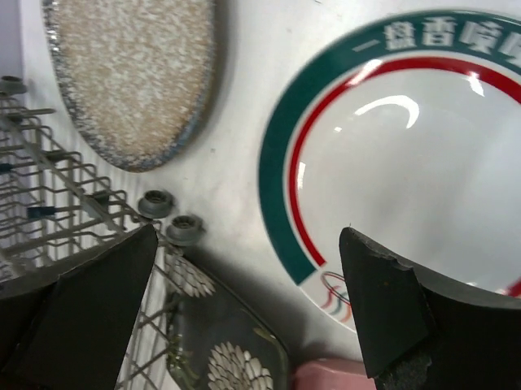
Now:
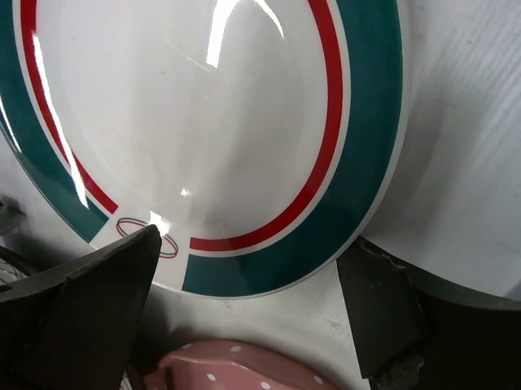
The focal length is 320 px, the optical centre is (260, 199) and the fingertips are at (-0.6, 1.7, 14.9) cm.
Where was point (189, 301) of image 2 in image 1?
[331, 322]
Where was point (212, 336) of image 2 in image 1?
[343, 357]
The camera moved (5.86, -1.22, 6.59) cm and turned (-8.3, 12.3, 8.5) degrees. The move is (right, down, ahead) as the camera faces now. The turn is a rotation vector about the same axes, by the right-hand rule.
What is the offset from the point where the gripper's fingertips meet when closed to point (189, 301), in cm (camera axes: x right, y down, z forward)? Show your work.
Match in image 1: (331, 322)
Lens distortion: small
Corrected for the turn = (331, 322) rotated by (8.3, -12.3, -8.5) degrees = (273, 263)
Shift in x = 273 - 189 = 84 px
Pixels from centre = 273 - 260 = 13 px
Depth = (focal length · move right - pixels from centre · move ahead) / shift = (320 · 5.86 - 13 · 6.59) / 84 = (1875.2 - 85.67) / 84 = 1789.53 / 84 = 21.3 cm
Right of the camera = (x - centre x) · depth / focal length = (189 - 260) · 21.3 / 320 = -4.7 cm
Down from the camera = (y - centre y) · depth / focal length = (301 - 199) · 21.3 / 320 = 6.8 cm
From the fingertips = (right, down, depth) - fingertips = (-4.7, 6.8, 21.3) - (-0.6, 1.7, 14.9) = (-4.1, 5.1, 6.4) cm
Would closing now pinch that exact spot? no
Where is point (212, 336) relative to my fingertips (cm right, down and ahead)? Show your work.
Match in image 1: (343, 357)
Lens distortion: small
Corrected for the turn = (343, 357) rotated by (8.3, -12.3, -8.5) degrees = (287, 291)
Shift in x = 287 - 212 = 75 px
Pixels from centre = 287 - 260 = 27 px
Depth = (focal length · move right - pixels from centre · move ahead) / shift = (320 · 5.86 - 27 · 6.59) / 75 = (1875.2 - 177.93) / 75 = 1697.27 / 75 = 22.6 cm
Right of the camera = (x - centre x) · depth / focal length = (212 - 260) · 22.6 / 320 = -3.4 cm
Down from the camera = (y - centre y) · depth / focal length = (336 - 199) · 22.6 / 320 = 9.7 cm
From the fingertips = (right, down, depth) - fingertips = (-3.4, 9.7, 22.6) - (-0.6, 1.7, 14.9) = (-2.8, 8.0, 7.7) cm
Would closing now pinch that exact spot? no
